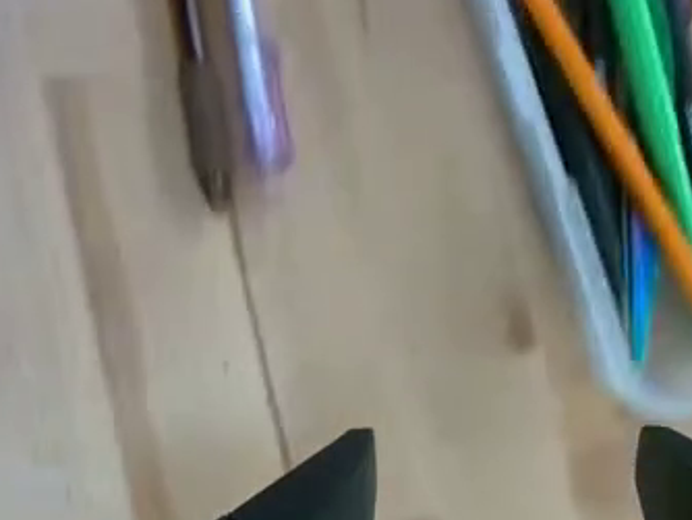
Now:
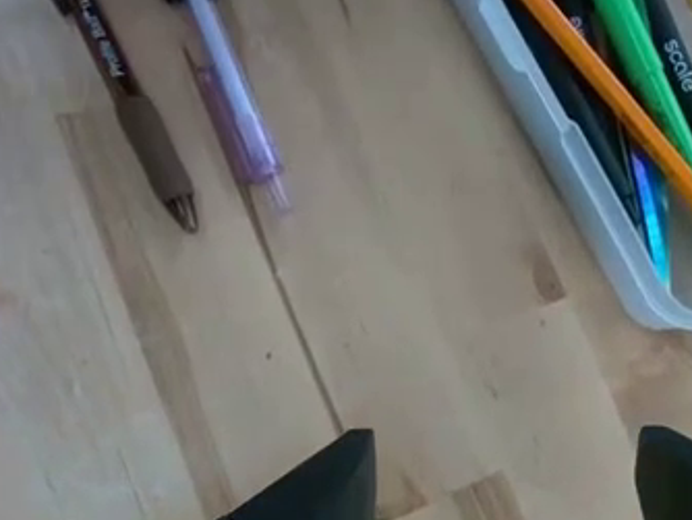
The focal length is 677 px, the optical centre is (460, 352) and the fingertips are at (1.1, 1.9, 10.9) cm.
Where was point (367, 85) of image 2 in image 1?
[373, 96]
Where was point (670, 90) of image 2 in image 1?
[682, 159]
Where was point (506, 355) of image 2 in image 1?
[465, 399]
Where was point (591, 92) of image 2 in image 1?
[600, 146]
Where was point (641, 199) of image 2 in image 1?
[631, 266]
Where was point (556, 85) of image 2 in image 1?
[560, 131]
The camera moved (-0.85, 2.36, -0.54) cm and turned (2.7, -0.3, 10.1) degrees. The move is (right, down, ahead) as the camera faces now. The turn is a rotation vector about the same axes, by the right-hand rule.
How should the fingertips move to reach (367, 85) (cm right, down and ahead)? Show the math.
In image 1: (373, 96)
Lens distortion: small
With the camera's turn undone = (373, 96) rotated by (-2.7, 0.3, -10.1) degrees = (338, 150)
Disparity in y = 150 − 85 = 65 px
Pixels from centre = 150 − 352 = -202 px
Depth = (focal length × move down − pixels from centre × move ahead) / disparity = (677 × 2.36 − (-202) × (-0.54)) / 65 = (1597.72 − 109.08) / 65 = 1488.64 / 65 = 22.9 cm
Right of the camera = (x − centre x) × depth / focal length = (367 − 460) × 22.9 / 677 = -3.1 cm
Down from the camera = (y − centre y) × depth / focal length = (85 − 352) × 22.9 / 677 = -9.0 cm
From the fingertips = (right, down, depth) − fingertips = (-3.1, -9.0, 22.9) − (1.1, 1.9, 10.9) = (-4.2, -10.9, 12.0) cm
Is that point where the fingertips would close? no
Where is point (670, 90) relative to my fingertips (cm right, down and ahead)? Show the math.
In image 1: (682, 159)
Lens distortion: small
With the camera's turn undone = (682, 159) rotated by (-2.7, 0.3, -10.1) degrees = (649, 157)
Disparity in y = 157 − 90 = 67 px
Pixels from centre = 157 − 352 = -195 px
Depth = (focal length × move down − pixels from centre × move ahead) / disparity = (677 × 2.36 − (-195) × (-0.54)) / 67 = (1597.72 − 105.3) / 67 = 1492.42 / 67 = 22.3 cm
Right of the camera = (x − centre x) × depth / focal length = (670 − 460) × 22.3 / 677 = 6.9 cm
Down from the camera = (y − centre y) × depth / focal length = (90 − 352) × 22.3 / 677 = -8.6 cm
From the fingertips = (right, down, depth) − fingertips = (6.9, -8.6, 22.3) − (1.1, 1.9, 10.9) = (5.8, -10.5, 11.4) cm
Is that point where the fingertips would close? no
